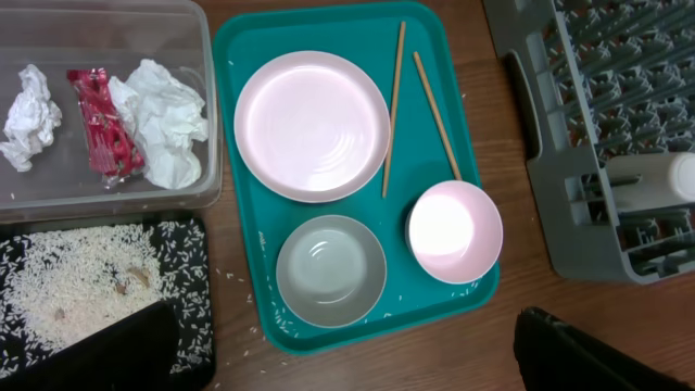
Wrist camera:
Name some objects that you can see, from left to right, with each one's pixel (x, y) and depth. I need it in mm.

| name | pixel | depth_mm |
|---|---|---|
| crumpled white tissue | [33, 117] | 351 |
| clear plastic bin | [55, 37] | 345 |
| red plastic wrapper | [113, 153] | 368 |
| crumpled white tissue | [162, 114] | 379 |
| pink plate | [312, 126] | 436 |
| gray bowl | [331, 270] | 421 |
| teal tray | [365, 35] | 465 |
| pink bowl | [454, 229] | 446 |
| gray dish rack | [595, 82] | 515 |

